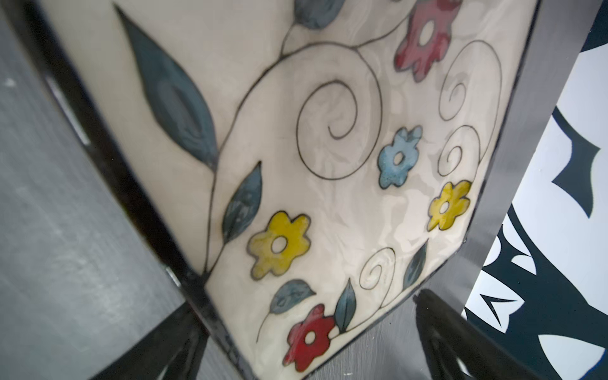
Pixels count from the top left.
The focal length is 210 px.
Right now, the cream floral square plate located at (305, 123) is 7.3 centimetres from the gripper tips.
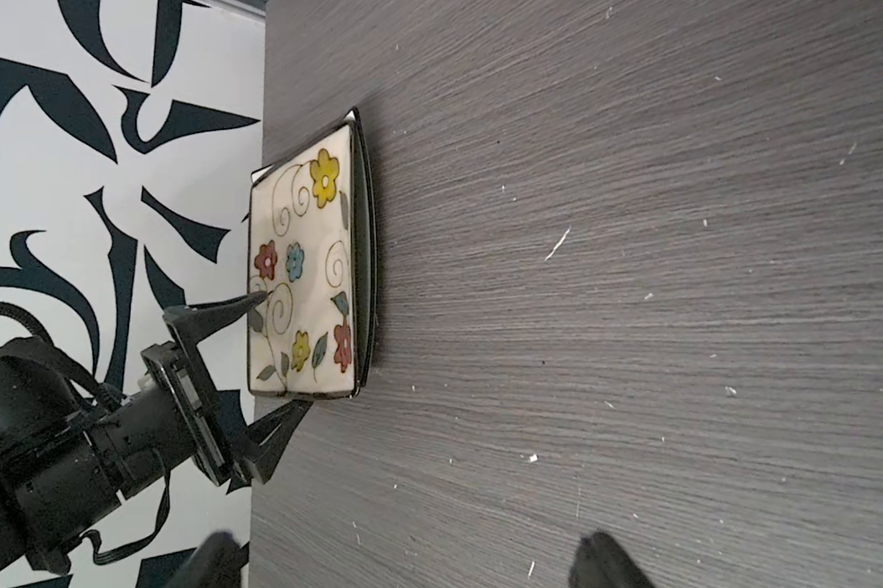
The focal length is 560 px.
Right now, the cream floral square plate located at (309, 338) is 41.6 centimetres from the gripper tips.
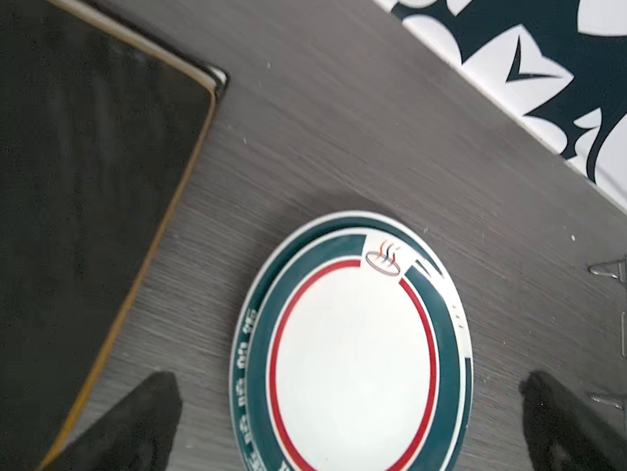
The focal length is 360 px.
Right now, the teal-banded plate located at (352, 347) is 19.3 centimetres from the gripper tips.
